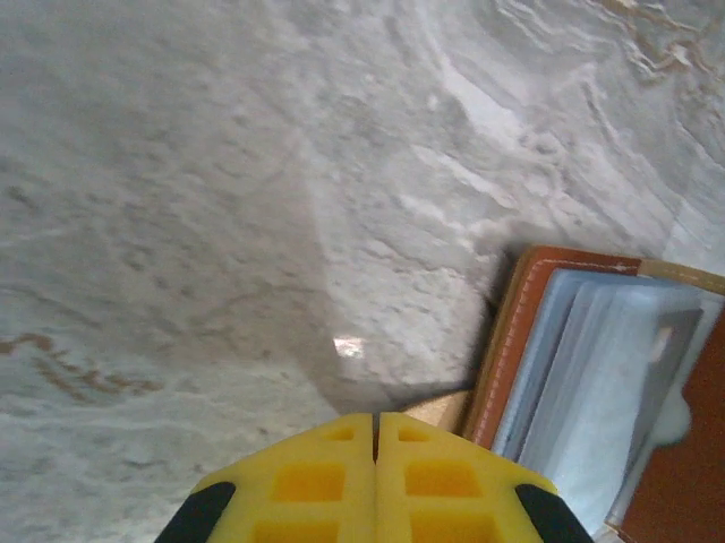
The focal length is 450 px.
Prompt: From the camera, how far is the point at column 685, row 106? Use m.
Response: ~0.130 m

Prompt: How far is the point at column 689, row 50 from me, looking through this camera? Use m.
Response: ~0.121 m

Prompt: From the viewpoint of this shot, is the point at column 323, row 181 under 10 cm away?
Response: Yep

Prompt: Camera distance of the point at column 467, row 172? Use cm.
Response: ~9.6 cm

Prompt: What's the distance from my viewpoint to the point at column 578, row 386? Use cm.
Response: ~11.4 cm

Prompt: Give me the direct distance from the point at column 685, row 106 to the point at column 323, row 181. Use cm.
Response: ~11.8 cm

